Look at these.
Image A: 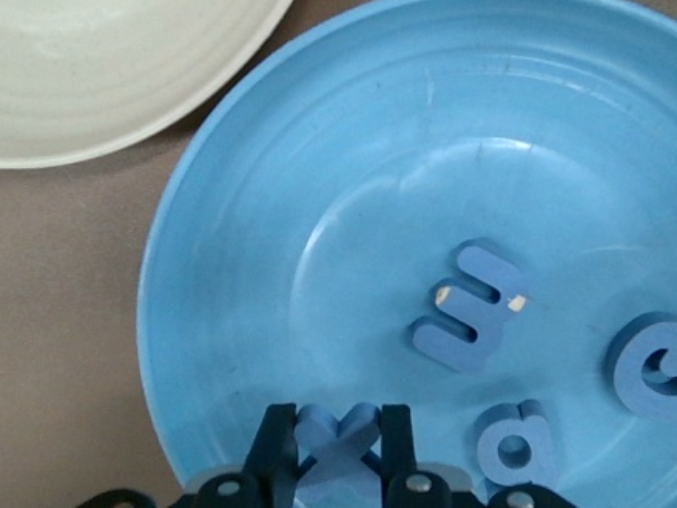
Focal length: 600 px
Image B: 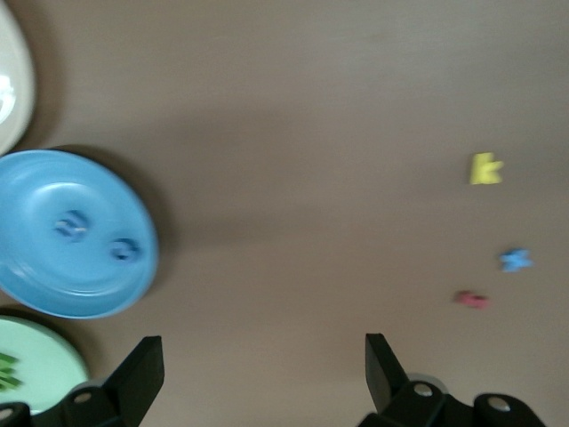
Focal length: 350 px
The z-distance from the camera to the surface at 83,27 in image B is 31.8 cm.
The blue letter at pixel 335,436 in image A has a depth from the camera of 14.7 cm.
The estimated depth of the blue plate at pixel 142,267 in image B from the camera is 38.8 cm.
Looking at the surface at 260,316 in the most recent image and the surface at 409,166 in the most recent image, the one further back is the surface at 260,316 in the most recent image.
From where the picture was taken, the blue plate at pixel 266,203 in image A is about 18.4 cm away.
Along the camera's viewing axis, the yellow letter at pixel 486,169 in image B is 35.7 cm out.
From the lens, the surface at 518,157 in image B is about 36.0 cm away.
